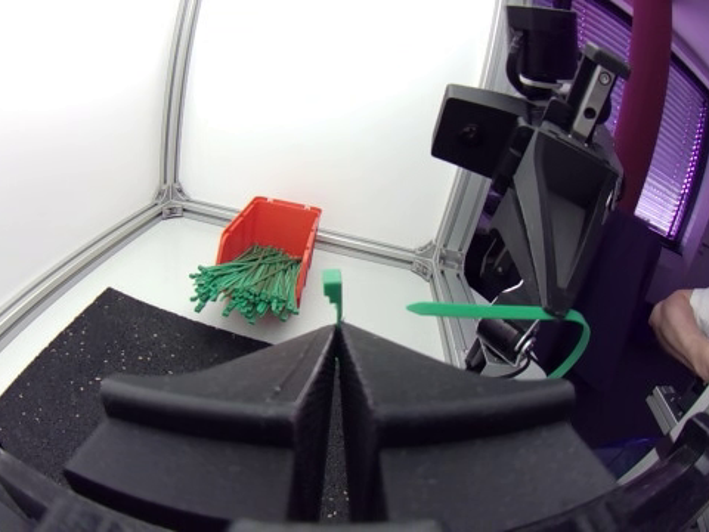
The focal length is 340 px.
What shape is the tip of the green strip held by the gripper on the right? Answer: The tip is tapered to a point.
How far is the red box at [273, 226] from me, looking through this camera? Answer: 68.4 centimeters
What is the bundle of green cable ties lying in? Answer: The bundle is lying in the red bin, with its ends sticking out of the open front.
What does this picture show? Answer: A robot workspace with white walls, where black grippers are handling green cable ties near a red bin full of more ties and a black mat.
